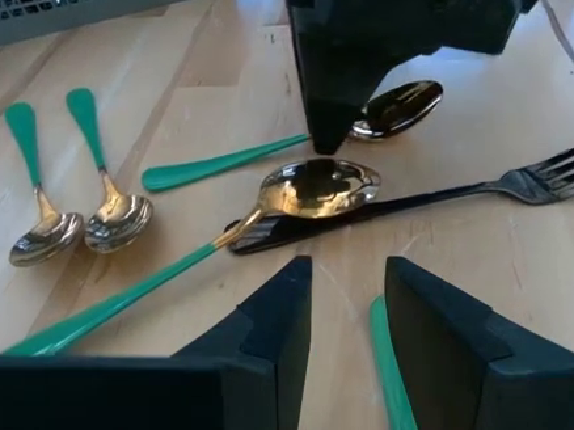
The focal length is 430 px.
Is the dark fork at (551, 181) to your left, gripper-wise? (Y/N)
N
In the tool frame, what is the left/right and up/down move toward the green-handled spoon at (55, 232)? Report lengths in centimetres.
left: 12.9 centimetres, down: 2.7 centimetres
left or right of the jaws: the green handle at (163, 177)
left
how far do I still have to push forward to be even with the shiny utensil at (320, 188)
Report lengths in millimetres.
95 millimetres
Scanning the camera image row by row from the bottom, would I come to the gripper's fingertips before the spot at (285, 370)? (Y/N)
N
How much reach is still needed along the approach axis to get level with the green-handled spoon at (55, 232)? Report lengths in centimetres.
9.1 centimetres
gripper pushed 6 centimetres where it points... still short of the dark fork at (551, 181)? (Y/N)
Y
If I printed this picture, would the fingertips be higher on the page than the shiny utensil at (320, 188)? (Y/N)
N
